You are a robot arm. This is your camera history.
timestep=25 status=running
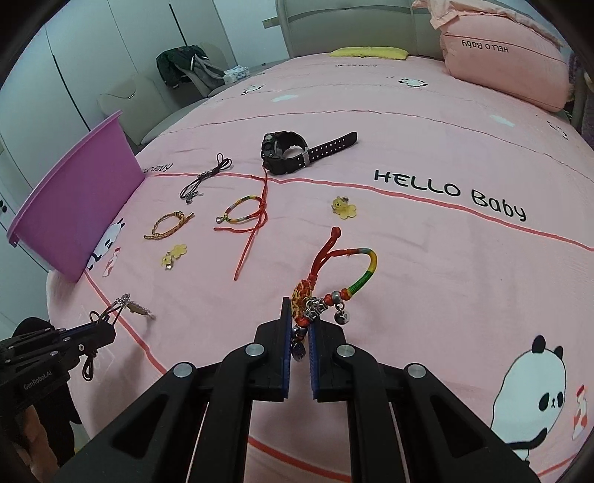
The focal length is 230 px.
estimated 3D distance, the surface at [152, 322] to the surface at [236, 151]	12 inches
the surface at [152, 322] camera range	7 inches
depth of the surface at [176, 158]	16 inches
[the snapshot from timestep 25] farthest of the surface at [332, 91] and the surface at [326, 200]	the surface at [332, 91]
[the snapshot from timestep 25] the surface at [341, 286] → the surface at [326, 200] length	4 inches
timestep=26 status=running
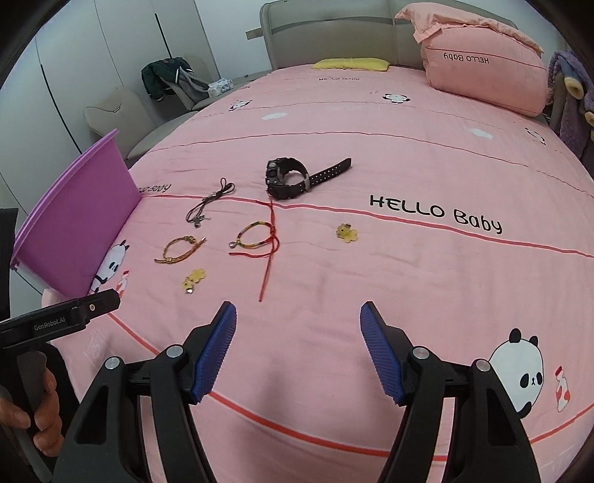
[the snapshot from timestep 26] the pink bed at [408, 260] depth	9 inches
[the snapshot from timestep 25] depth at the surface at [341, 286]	7 inches
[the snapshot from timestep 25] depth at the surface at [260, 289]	7 inches
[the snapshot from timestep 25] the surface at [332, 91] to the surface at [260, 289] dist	22 inches
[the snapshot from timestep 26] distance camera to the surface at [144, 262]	11 inches
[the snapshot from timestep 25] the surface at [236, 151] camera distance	14 inches
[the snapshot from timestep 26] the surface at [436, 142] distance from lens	14 inches
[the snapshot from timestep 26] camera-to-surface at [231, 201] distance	13 inches
